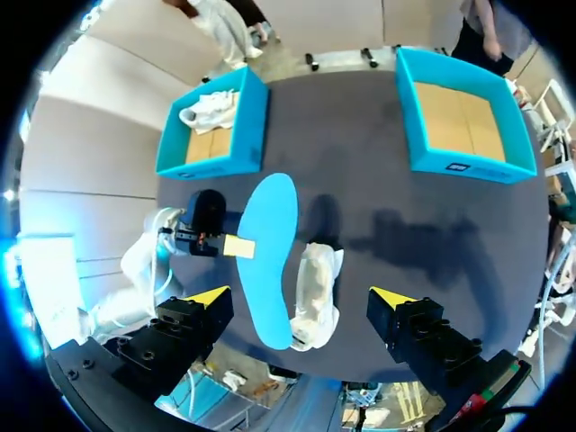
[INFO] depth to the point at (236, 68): 148.6 cm
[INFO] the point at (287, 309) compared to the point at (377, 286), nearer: the point at (377, 286)
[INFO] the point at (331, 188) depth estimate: 46.3 cm
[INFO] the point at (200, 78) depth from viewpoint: 153.1 cm
